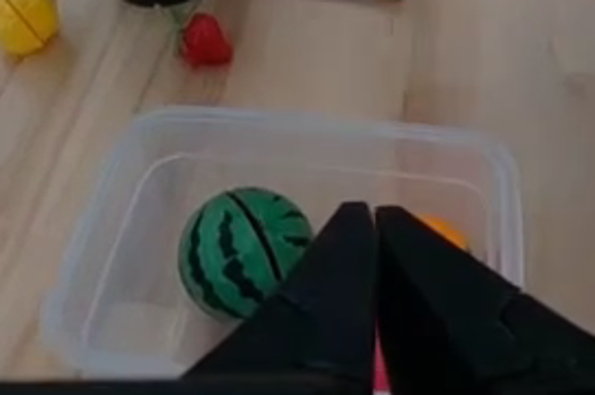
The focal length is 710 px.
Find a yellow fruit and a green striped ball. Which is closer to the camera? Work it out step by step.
Yellow fruit: at (20, 18), depth: about 45.4 cm
Green striped ball: at (244, 240), depth: about 30.8 cm
Depths: 30.8 < 45.4
Answer: green striped ball
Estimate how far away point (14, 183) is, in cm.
40.8
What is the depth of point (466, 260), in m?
0.085
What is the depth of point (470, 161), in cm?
30.2
